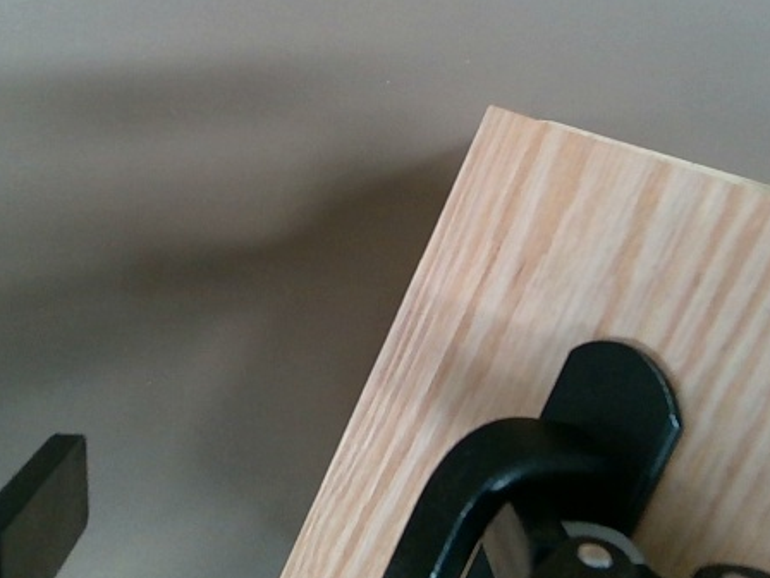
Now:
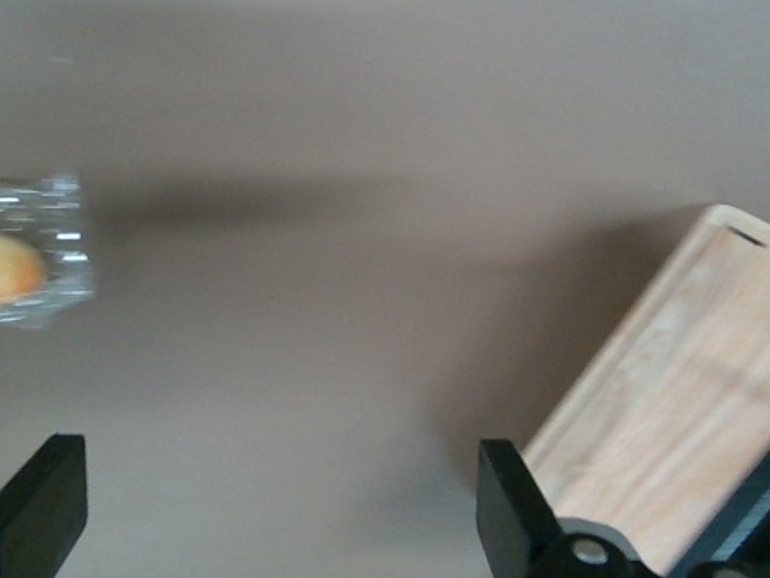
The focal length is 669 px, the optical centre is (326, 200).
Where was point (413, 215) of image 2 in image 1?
[94, 213]
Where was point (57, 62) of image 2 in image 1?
out of view
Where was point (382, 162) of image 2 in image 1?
[16, 144]
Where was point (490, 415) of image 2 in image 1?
[309, 456]
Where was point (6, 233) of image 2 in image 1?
out of view
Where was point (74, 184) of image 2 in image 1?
out of view
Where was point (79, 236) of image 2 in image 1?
out of view
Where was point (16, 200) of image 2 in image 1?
out of view
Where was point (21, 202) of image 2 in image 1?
out of view
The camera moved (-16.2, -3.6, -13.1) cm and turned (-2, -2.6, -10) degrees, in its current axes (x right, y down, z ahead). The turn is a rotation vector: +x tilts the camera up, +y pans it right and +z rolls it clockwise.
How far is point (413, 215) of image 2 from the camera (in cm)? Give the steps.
In image 1: (94, 213)
Lens distortion: small
With the camera's turn undone = (94, 213) rotated by (2, 2.6, 10) degrees = (130, 152)
Disparity in x = 130 − 413 = -283 px
Pixels from centre = 130 − 326 = -196 px
Depth = (focal length × move right − pixels from centre × move ahead) / disparity = (669 × (-16.2) − (-196) × (-13.1)) / (-283) = (-10837.8 − 2567.6) / (-283) = -13405.4 / (-283) = 47.4 cm
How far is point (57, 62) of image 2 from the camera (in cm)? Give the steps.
In image 1: out of view, so can't triangulate
Estimated depth ≈ 36.8 cm
